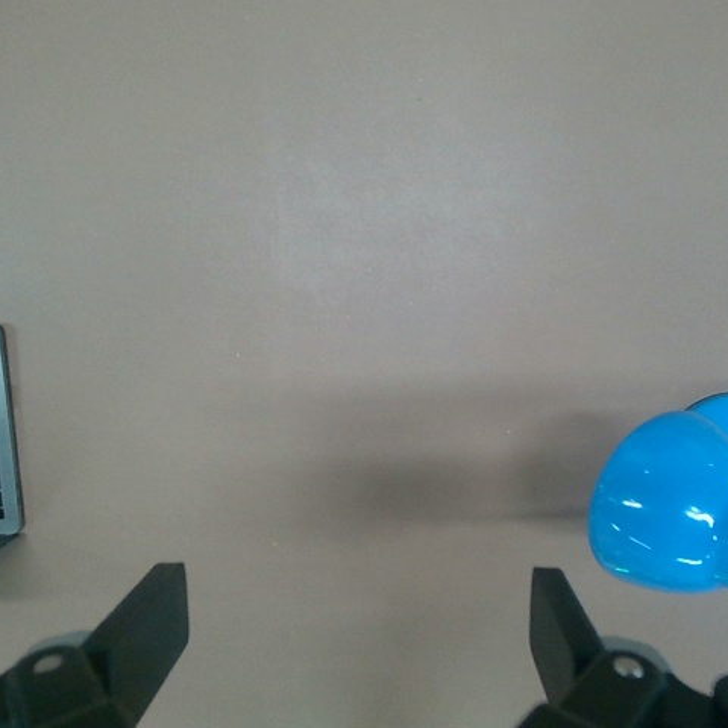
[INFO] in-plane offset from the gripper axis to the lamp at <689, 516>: 172 millimetres right / 43 millimetres down
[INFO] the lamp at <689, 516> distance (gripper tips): 237 millimetres
